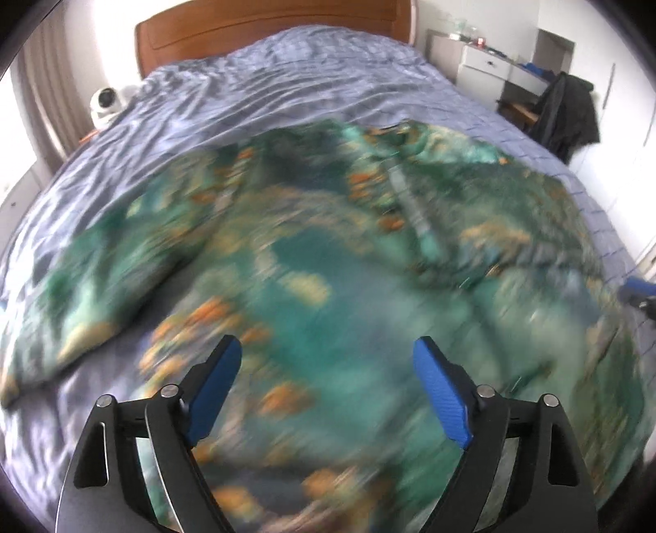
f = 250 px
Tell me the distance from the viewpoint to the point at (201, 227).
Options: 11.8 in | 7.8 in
7.8 in
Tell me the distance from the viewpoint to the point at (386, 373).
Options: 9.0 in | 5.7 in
5.7 in
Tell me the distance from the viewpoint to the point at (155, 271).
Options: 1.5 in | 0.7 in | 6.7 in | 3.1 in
6.7 in
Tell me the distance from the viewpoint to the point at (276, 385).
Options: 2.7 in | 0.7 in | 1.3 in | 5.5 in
5.5 in
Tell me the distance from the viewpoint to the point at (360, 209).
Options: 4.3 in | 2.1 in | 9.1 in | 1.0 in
9.1 in
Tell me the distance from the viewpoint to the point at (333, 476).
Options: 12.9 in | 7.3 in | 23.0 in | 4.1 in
4.1 in
